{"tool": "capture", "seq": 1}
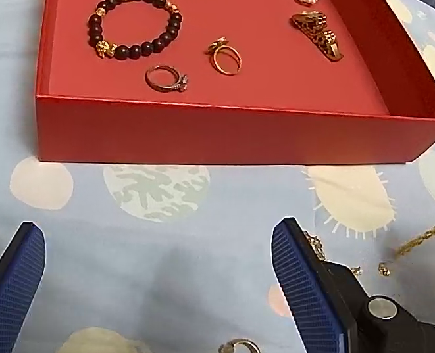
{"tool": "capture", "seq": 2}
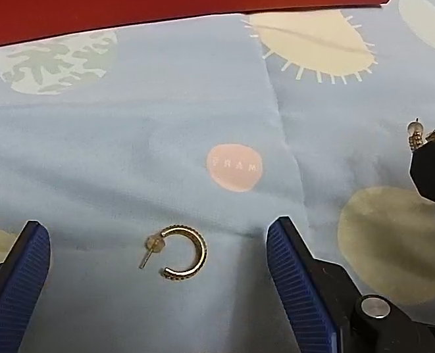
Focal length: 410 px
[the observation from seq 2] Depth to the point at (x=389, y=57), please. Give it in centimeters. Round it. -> 19
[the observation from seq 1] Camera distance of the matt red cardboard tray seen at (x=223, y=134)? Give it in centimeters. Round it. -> 18
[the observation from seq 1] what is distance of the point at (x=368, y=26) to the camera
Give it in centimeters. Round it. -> 30
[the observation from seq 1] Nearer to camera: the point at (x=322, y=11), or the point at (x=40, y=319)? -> point at (x=40, y=319)
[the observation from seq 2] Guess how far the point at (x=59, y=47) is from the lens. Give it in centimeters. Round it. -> 15
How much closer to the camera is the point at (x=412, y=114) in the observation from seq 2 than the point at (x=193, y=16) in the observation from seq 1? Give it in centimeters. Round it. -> 9
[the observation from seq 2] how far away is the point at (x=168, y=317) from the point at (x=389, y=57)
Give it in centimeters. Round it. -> 16
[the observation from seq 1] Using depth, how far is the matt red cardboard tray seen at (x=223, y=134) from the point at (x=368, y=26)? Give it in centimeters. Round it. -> 19
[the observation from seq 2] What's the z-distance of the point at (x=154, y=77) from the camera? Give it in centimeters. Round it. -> 15
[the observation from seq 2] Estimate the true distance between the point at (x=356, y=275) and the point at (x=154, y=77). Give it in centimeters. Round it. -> 11
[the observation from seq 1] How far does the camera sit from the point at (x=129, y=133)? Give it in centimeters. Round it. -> 17
